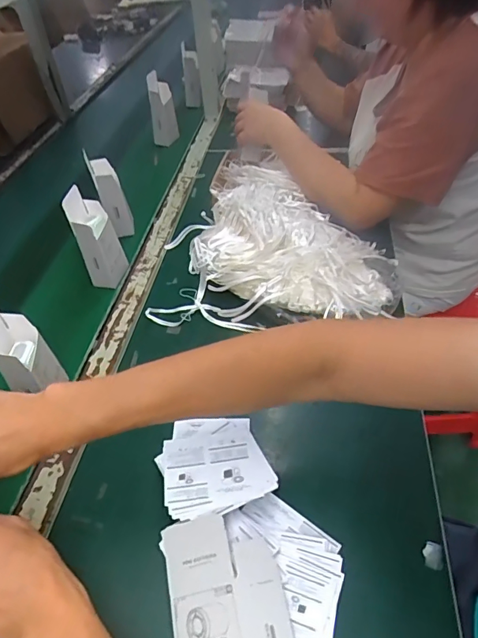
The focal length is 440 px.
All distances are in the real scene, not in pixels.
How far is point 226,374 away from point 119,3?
7.922 feet

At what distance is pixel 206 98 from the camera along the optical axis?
1161 millimetres

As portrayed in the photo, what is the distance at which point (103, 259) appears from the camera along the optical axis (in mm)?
695

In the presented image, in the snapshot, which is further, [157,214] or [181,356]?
[157,214]

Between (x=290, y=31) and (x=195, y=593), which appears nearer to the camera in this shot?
(x=195, y=593)

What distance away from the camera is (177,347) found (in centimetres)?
63.7

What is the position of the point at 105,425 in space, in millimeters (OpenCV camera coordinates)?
(-115, 91, 380)

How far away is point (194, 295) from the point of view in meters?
0.679

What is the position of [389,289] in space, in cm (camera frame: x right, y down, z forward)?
(22.7, -4.5, 66.6)

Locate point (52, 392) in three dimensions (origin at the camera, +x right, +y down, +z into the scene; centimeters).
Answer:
(-16.8, 6.6, 39.8)

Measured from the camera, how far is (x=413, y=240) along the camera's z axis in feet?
2.785

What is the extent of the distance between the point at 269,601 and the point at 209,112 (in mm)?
1118

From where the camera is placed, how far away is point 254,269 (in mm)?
648

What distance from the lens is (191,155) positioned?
3.337 feet

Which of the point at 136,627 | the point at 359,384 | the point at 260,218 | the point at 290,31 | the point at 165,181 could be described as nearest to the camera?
the point at 359,384

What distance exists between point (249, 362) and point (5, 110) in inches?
44.76

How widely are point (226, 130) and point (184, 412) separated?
38.50 inches

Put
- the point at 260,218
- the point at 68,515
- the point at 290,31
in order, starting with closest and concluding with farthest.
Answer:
1. the point at 68,515
2. the point at 260,218
3. the point at 290,31

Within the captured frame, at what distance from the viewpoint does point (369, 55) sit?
1243mm

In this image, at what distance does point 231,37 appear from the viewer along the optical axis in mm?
1230

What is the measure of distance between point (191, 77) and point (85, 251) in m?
0.713

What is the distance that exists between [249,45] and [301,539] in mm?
1204

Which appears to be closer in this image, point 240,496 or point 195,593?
point 195,593
